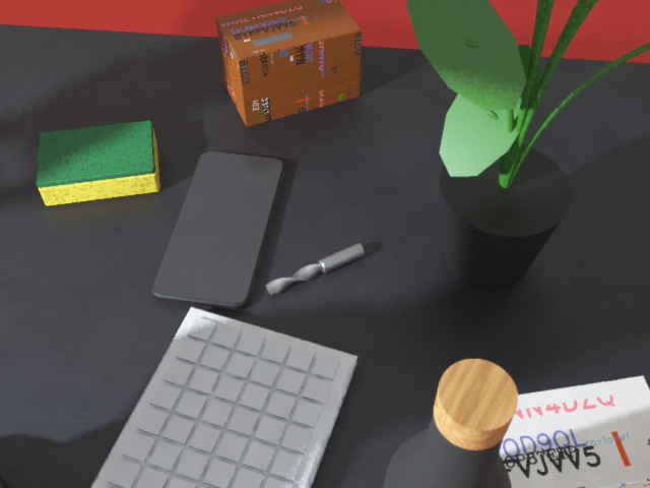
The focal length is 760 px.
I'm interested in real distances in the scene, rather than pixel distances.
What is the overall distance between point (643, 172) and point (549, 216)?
0.199 metres

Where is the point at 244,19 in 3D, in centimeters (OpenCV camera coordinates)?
(-7.2, -20.1, 69.1)

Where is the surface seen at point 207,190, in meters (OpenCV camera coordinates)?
(-0.100, -0.045, 0.655)

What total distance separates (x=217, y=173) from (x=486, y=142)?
25.3cm

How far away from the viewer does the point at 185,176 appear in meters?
0.677

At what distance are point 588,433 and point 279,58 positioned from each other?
1.327ft

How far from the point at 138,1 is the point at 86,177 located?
1.767 metres

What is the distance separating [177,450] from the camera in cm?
49.9

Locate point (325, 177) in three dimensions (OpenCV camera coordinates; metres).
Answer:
(0.001, -0.059, 0.676)

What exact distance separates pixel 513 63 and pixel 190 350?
0.292 meters

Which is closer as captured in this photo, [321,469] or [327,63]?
[321,469]

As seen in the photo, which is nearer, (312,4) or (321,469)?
(321,469)

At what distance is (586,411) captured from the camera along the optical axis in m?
0.455

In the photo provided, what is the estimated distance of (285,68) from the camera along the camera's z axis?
68.1 cm

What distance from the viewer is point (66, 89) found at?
0.749m

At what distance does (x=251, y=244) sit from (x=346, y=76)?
0.202m

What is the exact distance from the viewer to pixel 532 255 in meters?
0.560

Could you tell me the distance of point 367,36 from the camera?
214.4 cm

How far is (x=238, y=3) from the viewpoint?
2.239m

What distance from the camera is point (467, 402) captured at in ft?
0.929
